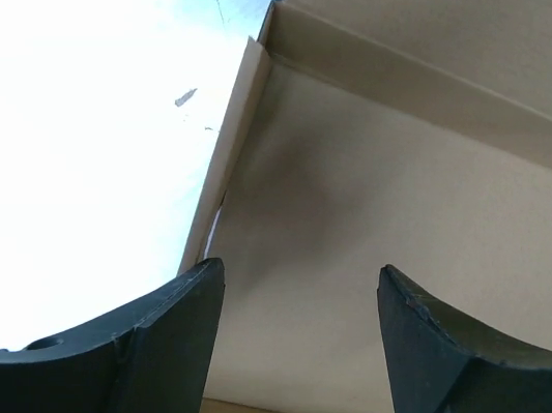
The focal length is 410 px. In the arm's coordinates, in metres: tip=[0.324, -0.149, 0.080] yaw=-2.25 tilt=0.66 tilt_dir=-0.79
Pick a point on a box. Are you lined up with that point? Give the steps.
Box: pixel (440, 126)
Going straight down, the gripper lands at: (294, 229)
Offset right in the image: about 0.074 m
Offset up in the image: about 0.053 m
Image right, in the arm's axes = (cos(yaw), sin(yaw)) = (cos(-2.25), sin(-2.25)) = (-0.628, -0.778)
Image up, in the arm's axes = (-sin(yaw), cos(yaw)) = (0.778, -0.628)
Move = offset right * image right + offset up * image up = 0.074 * (-0.628, -0.778) + 0.053 * (0.778, -0.628) = (-0.005, -0.091) m
Goal = tip + move = (0.324, -0.149) + (-0.005, -0.091) = (0.319, -0.240) m
Length of the move = sqrt((-0.005)^2 + (-0.091)^2) = 0.091 m
Lined up (within 0.02 m)? 0.091 >= 0.02, so no
